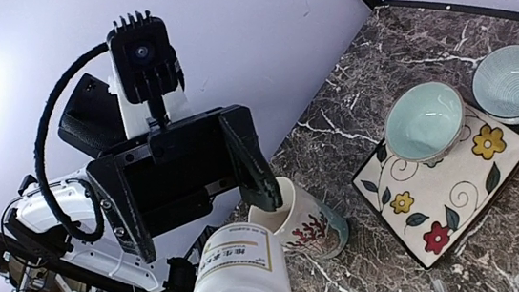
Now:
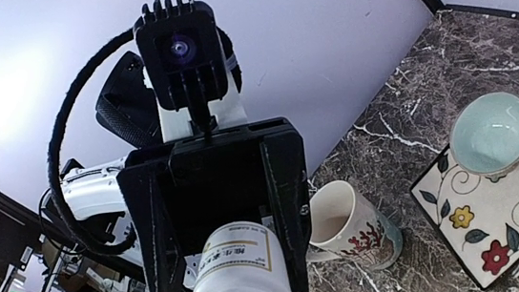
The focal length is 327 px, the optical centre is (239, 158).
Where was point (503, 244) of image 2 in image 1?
[443, 225]
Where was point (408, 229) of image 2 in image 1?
[353, 218]
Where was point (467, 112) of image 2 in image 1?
[400, 103]
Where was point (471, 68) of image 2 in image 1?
[407, 60]
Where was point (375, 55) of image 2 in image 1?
[315, 54]
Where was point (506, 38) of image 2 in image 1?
[440, 30]
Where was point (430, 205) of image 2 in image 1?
[372, 194]
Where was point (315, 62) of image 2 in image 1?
[256, 64]
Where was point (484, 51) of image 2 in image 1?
[419, 43]
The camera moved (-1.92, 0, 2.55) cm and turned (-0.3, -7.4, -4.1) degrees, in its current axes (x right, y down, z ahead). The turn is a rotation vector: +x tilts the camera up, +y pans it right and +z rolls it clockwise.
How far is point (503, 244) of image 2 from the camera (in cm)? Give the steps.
In image 1: (443, 225)
Lens distortion: too large to triangulate
Depth: about 29.0 cm
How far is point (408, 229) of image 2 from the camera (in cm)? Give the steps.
In image 1: (353, 218)
Lens distortion: too large to triangulate
Depth: about 43.7 cm
